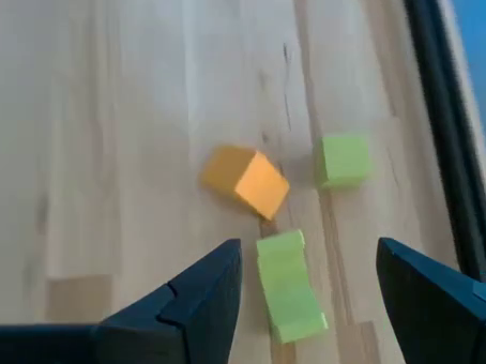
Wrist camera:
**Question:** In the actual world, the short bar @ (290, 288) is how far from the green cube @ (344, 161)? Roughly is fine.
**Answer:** roughly 89 mm

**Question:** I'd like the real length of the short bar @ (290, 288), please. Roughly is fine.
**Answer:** About 61 mm.

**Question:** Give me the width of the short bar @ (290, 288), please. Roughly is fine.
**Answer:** About 30 mm across.

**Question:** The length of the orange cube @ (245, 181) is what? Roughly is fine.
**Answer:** I'd say 59 mm.

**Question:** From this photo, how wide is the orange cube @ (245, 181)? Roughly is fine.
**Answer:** 33 mm wide.

